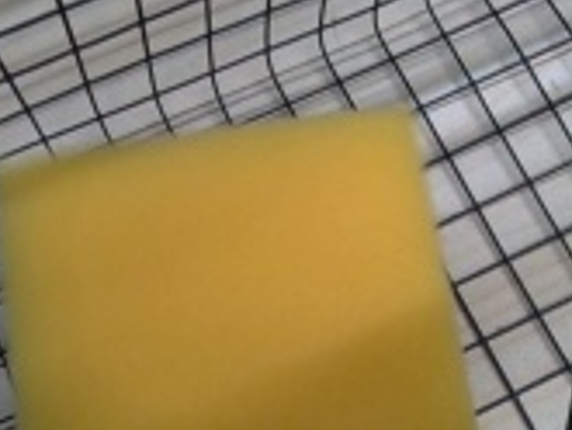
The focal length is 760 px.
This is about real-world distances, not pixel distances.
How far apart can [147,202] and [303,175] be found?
0.029 m

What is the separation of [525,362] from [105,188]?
93mm

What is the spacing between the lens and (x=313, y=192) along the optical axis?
0.139 meters

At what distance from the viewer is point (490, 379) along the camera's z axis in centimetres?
15.8

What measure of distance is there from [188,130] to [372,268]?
57mm

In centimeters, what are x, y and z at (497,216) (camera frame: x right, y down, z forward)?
(4.5, 0.1, 16.8)

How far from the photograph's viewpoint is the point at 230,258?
0.438ft

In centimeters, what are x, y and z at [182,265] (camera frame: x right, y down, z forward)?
(-1.9, 0.9, 13.3)

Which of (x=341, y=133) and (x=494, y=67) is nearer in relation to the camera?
(x=341, y=133)

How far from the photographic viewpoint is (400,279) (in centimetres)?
13.4

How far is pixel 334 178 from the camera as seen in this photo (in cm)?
13.9

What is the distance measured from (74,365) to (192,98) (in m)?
0.070

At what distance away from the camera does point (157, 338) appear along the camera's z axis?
0.128m

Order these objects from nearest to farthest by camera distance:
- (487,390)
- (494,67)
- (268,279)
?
(268,279)
(487,390)
(494,67)

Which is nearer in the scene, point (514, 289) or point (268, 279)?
point (268, 279)

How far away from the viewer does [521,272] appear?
16.5 centimetres

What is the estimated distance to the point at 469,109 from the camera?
17.5 centimetres

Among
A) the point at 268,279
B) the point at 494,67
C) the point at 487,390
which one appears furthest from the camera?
the point at 494,67

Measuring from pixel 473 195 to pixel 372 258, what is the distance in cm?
4.4

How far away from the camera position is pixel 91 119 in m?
0.163

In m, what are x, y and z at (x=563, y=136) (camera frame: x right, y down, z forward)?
(0.061, -0.017, 0.175)

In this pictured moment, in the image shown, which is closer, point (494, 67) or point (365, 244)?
point (365, 244)
